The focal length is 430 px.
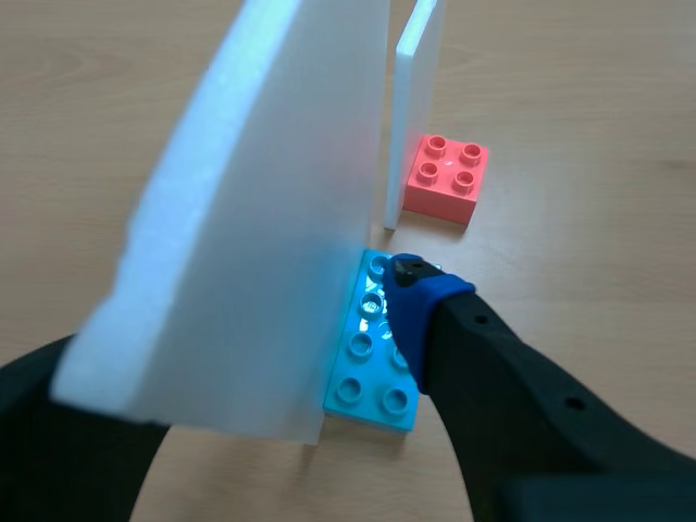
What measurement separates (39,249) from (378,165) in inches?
6.86

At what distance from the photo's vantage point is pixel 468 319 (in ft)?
0.292

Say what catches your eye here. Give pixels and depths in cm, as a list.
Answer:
- red brick (446, 177): 19.5 cm

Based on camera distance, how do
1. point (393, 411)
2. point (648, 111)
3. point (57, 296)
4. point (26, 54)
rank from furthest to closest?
point (26, 54)
point (648, 111)
point (57, 296)
point (393, 411)

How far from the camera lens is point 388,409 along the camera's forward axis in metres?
0.152

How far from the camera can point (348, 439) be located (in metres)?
0.164

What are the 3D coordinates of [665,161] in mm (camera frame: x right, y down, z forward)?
(165, -52, 223)

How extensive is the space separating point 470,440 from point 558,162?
0.182 m

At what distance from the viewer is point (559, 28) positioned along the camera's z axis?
27.3 cm

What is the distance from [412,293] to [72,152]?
223mm

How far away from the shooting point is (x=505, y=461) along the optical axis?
74 millimetres

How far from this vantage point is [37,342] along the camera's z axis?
18.4 cm

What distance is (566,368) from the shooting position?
0.176 m

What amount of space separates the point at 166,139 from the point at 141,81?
5.4cm

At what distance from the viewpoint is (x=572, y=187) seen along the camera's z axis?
21.7 centimetres

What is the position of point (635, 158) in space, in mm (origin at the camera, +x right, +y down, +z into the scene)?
(150, -54, 225)

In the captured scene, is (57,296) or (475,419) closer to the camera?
(475,419)

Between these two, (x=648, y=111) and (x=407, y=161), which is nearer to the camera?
(x=407, y=161)
